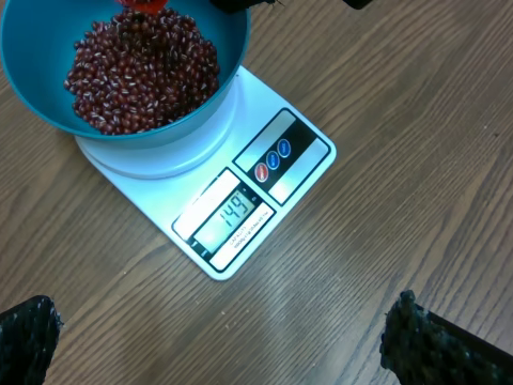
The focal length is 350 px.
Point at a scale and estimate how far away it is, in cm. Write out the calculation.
Pixel: (217, 185)
Endpoints: (146, 215), (268, 87)
Span in pixels = sqrt((268 - 146)^2 + (215 - 87)^2) = 177 px
Actual span ≈ 15.1 cm
Distance from the camera = focal length * actual span / span in pixels = 350 * 15.1 / 177 = 29.9 cm
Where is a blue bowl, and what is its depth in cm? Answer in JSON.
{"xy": [44, 25], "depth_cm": 25.7}
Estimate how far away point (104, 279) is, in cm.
28.7
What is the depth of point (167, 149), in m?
0.267
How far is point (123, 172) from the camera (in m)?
0.275
